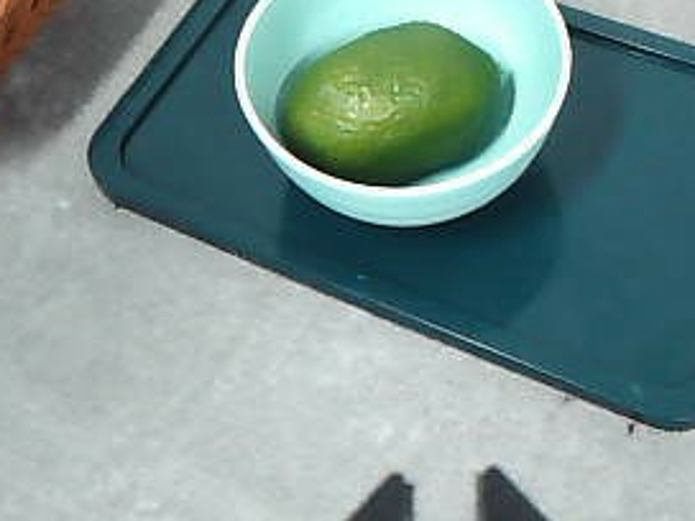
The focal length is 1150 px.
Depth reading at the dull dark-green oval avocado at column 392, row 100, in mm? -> Along the camera's viewing axis, the dull dark-green oval avocado at column 392, row 100 is 412mm out.
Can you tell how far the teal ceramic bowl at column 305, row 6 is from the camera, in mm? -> The teal ceramic bowl at column 305, row 6 lies at roughly 440mm from the camera.
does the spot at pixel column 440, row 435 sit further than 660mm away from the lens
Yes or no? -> no
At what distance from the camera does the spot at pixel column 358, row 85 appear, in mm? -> The spot at pixel column 358, row 85 lies at roughly 414mm from the camera.
